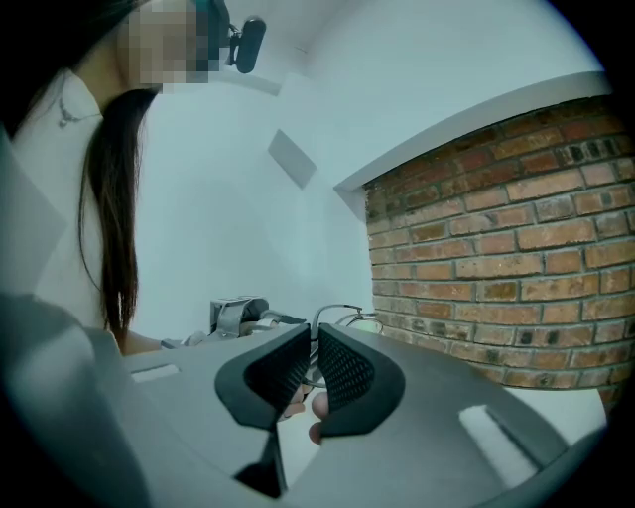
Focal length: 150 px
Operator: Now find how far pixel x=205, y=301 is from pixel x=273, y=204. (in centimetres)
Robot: roughly 44.0 cm
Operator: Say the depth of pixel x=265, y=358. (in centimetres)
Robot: roughly 6.2 cm
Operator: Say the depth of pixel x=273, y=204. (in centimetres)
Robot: roughly 57.6 cm
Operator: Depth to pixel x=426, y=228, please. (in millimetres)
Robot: roughly 402 mm
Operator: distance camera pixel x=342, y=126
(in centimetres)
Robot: roughly 46.1 cm
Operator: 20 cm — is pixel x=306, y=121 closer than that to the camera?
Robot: no
